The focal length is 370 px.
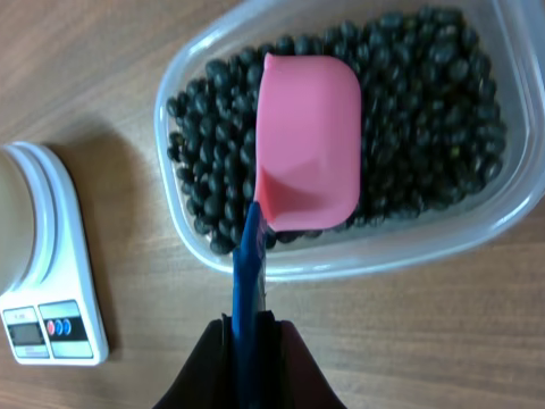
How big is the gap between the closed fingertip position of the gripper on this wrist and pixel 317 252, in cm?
6.8

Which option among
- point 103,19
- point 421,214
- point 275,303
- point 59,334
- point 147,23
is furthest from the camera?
point 59,334

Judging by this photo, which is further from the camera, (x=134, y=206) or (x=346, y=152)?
(x=134, y=206)

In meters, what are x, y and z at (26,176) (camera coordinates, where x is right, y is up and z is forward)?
(-0.212, 0.024, 0.305)

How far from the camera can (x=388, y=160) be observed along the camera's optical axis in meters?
0.17

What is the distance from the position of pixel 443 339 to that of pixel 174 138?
0.568ft

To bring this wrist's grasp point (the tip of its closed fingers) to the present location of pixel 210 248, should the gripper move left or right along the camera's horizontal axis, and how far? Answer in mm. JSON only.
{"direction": "left", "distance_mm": 24}

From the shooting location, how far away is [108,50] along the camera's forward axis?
1.001 feet

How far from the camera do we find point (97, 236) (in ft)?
1.07

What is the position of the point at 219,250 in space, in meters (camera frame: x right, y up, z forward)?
(-0.025, -0.021, 0.170)

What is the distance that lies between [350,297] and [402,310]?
29mm

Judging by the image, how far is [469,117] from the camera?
0.16 meters

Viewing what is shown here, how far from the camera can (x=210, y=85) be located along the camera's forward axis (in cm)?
17.4

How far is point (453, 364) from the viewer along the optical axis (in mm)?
195

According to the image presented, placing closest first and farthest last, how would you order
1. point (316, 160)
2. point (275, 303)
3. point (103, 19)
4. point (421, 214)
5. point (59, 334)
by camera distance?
1. point (316, 160)
2. point (421, 214)
3. point (275, 303)
4. point (103, 19)
5. point (59, 334)

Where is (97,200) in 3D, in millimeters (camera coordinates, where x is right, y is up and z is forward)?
(-158, 4, 324)

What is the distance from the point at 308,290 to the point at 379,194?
0.284ft

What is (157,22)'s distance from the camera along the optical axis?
277mm

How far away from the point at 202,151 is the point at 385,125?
0.09 m

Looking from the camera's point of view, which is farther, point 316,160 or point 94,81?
point 94,81

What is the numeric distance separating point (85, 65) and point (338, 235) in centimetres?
28.1

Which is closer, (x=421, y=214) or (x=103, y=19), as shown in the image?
(x=421, y=214)

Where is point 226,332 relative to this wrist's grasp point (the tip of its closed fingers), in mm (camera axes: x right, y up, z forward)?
(-5, 6, -12)

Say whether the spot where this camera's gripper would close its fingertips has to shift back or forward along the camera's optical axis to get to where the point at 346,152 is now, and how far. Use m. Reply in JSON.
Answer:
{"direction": "forward", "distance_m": 0.035}

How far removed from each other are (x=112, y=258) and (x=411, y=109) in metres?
0.27

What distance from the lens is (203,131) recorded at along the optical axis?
171mm

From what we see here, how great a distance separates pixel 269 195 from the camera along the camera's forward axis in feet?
0.42
